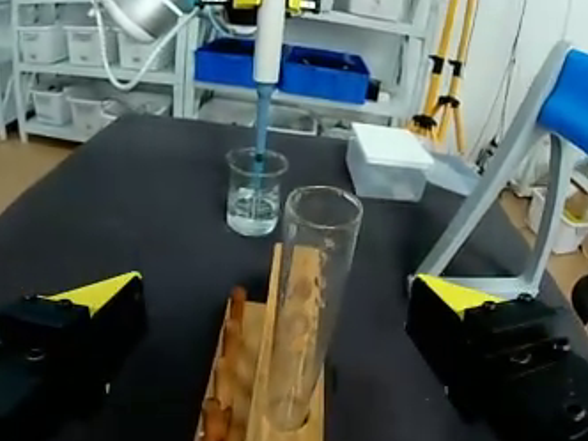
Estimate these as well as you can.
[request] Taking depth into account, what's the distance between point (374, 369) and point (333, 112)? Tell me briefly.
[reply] Approximately 208 centimetres.
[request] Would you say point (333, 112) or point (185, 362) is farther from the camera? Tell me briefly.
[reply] The more distant is point (333, 112).
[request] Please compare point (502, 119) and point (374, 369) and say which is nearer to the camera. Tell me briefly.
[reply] It looks like point (374, 369) is nearer.
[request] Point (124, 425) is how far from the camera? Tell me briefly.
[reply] 21 centimetres, roughly.
